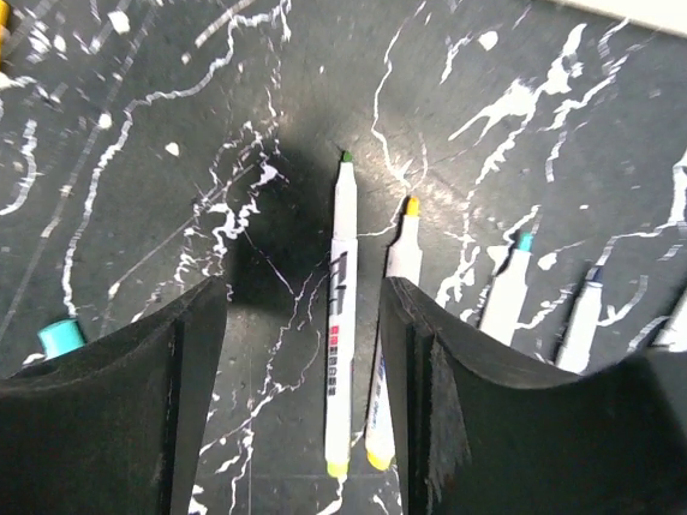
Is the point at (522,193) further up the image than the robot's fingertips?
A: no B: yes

B

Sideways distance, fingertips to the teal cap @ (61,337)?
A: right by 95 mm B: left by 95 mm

B

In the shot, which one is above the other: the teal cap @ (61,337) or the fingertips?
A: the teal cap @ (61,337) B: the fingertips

B

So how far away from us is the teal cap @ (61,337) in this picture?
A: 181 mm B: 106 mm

A

